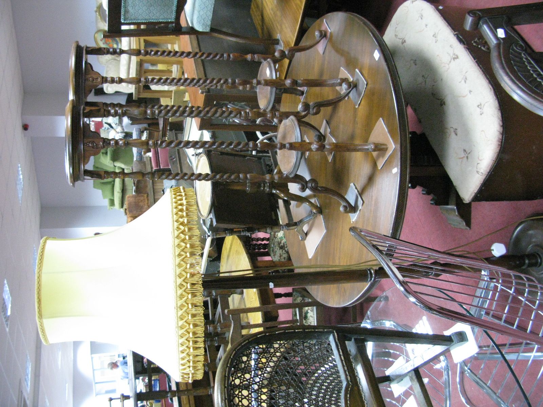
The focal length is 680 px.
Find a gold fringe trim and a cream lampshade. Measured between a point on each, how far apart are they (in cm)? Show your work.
Gold fringe trim: pixel (188, 283), depth ~ 153.8 cm
Cream lampshade: pixel (130, 287), depth ~ 159.2 cm
Gap in the image plane ~ 14.3 cm
Depth gap = 159.2 - 153.8 = 5.4 cm
Total distance = sqrt(gap in the image plane**2 + depth gap**2) = sqrt(14.3**2 + 5.4**2) = 15.3 cm
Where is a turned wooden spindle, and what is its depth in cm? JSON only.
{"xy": [233, 144], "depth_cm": 188.6}
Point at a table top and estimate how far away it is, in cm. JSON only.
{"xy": [352, 167], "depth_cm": 201.9}
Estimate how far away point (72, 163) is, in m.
1.781
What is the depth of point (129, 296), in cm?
159.4
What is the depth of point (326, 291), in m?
2.211
